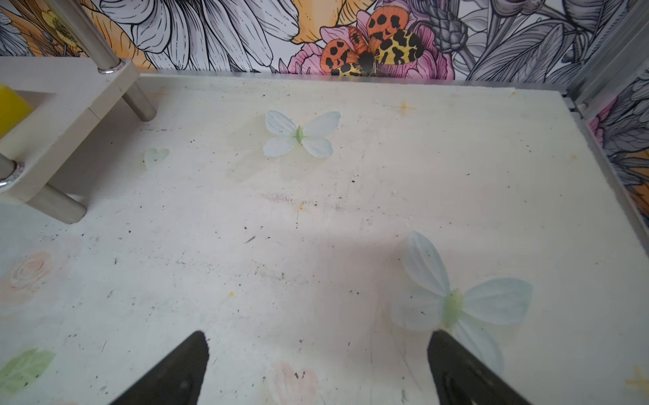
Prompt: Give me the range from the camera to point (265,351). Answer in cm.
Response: 18.0 centimeters

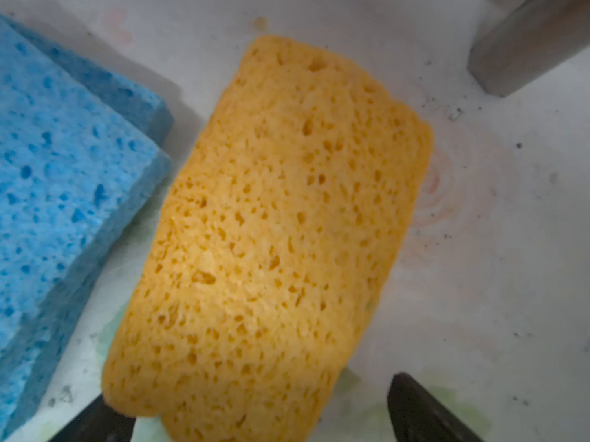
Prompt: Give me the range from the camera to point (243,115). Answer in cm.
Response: 8.1 centimeters

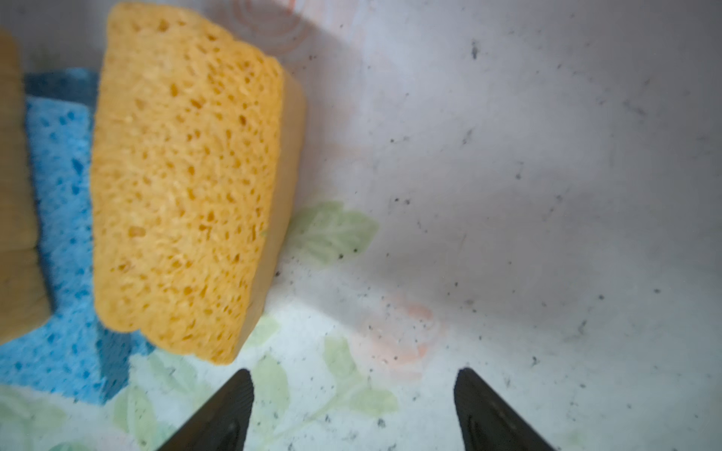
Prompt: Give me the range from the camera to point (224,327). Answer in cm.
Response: 10.0 centimeters

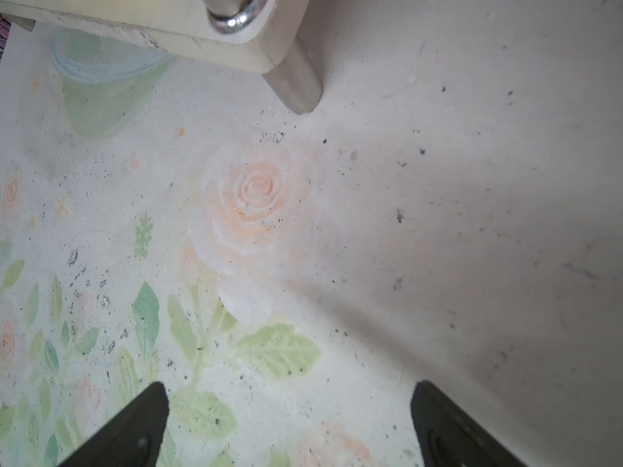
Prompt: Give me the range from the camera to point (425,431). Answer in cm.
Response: 8.5 centimeters

